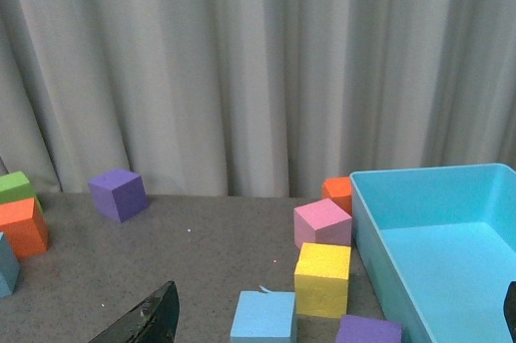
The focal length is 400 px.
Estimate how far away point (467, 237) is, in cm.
57.9
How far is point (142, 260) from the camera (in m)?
0.547
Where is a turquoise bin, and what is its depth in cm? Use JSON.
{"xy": [445, 235], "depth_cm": 58.6}
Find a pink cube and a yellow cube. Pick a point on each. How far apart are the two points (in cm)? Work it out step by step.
Pink cube: pixel (321, 222), depth ≈ 51.4 cm
Yellow cube: pixel (321, 275), depth ≈ 42.2 cm
Offset in the image plane ≈ 5.2 cm
Depth offset = 51.4 - 42.2 = 9.2 cm
Distance = sqrt(offset in the image plane^2 + depth offset^2) = sqrt(5.2^2 + 9.2^2) = 10.6 cm
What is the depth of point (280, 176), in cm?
68.9
